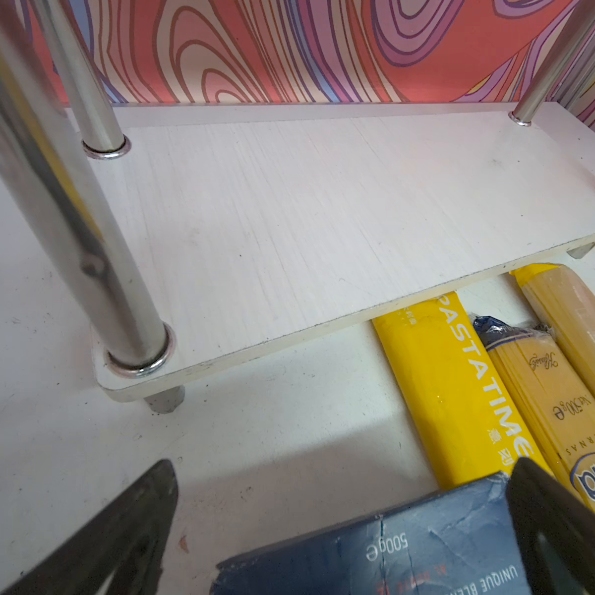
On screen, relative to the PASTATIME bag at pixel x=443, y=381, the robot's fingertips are lower.
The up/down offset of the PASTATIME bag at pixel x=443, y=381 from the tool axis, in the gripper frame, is 7.3 cm down.
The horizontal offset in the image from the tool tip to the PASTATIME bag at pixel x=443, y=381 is 7.6 cm right.
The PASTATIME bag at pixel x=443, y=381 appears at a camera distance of 23.9 cm.
